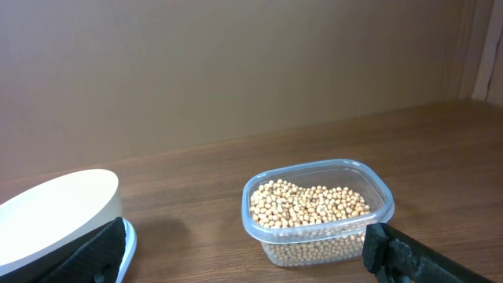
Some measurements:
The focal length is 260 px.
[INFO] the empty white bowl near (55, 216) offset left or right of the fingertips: Left by 281mm
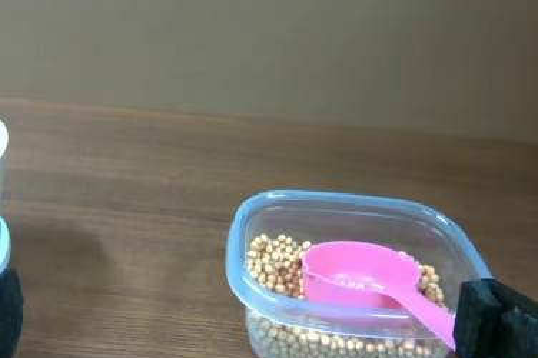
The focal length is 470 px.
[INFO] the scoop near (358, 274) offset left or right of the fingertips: Right by 76mm
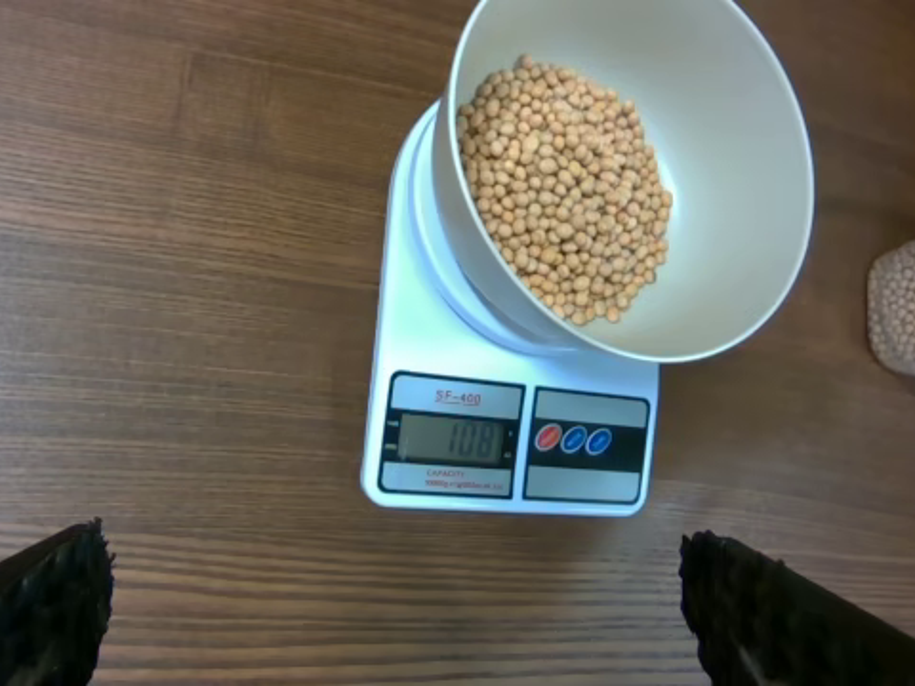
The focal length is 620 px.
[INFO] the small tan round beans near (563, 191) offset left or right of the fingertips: Right by 67mm
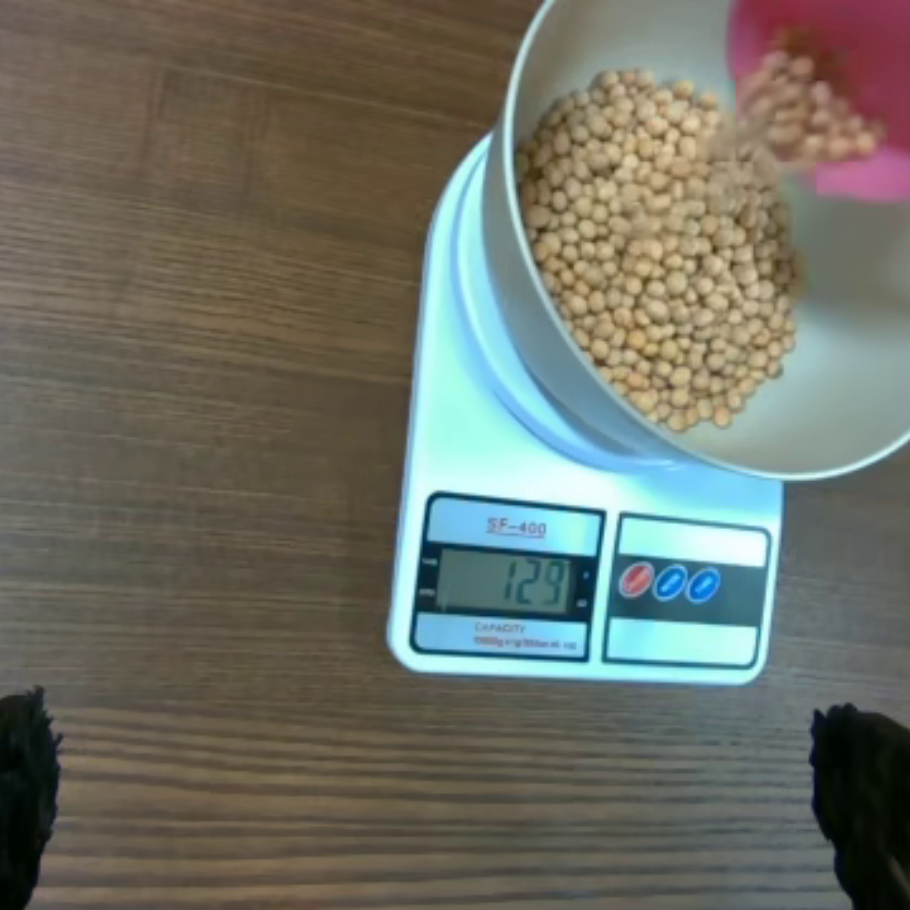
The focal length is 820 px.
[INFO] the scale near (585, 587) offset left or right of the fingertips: Right by 47mm
